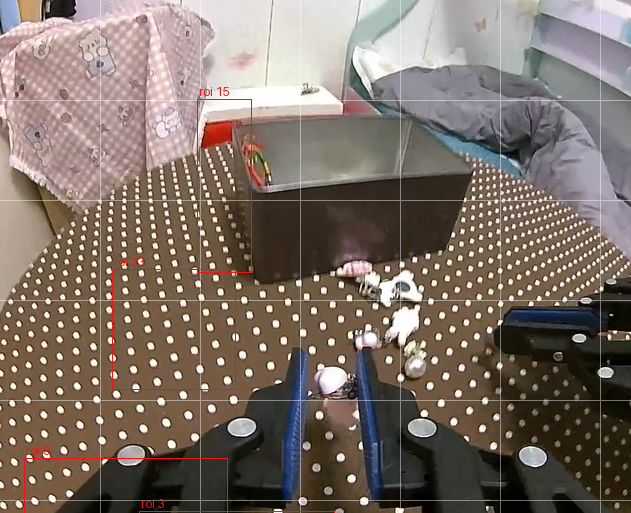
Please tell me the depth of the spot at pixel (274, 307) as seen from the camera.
The spot at pixel (274, 307) appears at a camera distance of 21 centimetres.
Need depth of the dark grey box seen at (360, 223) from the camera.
Along the camera's viewing axis, the dark grey box seen at (360, 223) is 21 centimetres out.
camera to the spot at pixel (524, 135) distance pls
Along the camera's viewing axis, the spot at pixel (524, 135) is 100 centimetres out.
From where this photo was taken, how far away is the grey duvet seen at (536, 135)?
Measured from the camera, the grey duvet seen at (536, 135) is 94 centimetres away.
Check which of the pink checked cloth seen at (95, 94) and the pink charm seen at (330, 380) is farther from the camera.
Measured from the camera, the farther of the pink checked cloth seen at (95, 94) and the pink charm seen at (330, 380) is the pink checked cloth.
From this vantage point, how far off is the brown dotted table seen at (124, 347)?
The brown dotted table seen at (124, 347) lies at roughly 18 centimetres from the camera.
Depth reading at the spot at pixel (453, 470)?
The z-distance from the camera to the spot at pixel (453, 470) is 6 centimetres.
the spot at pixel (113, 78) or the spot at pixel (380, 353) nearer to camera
Of the spot at pixel (113, 78) and the spot at pixel (380, 353), nearest the camera position is the spot at pixel (380, 353).
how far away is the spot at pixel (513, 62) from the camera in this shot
The spot at pixel (513, 62) has a depth from the camera of 169 centimetres.
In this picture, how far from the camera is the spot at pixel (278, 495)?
The depth of the spot at pixel (278, 495) is 6 centimetres.
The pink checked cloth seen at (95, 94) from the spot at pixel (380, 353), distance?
A straight line from the pink checked cloth seen at (95, 94) to the spot at pixel (380, 353) would be 91 centimetres long.
